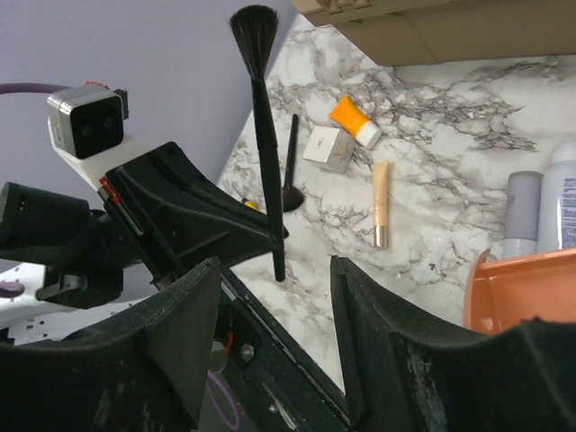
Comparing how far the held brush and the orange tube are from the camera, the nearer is the held brush.
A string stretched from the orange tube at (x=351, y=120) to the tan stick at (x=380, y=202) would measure 5.9 inches.
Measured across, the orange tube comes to 1.4 inches.
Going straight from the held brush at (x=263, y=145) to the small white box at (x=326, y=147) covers 13.8 inches.
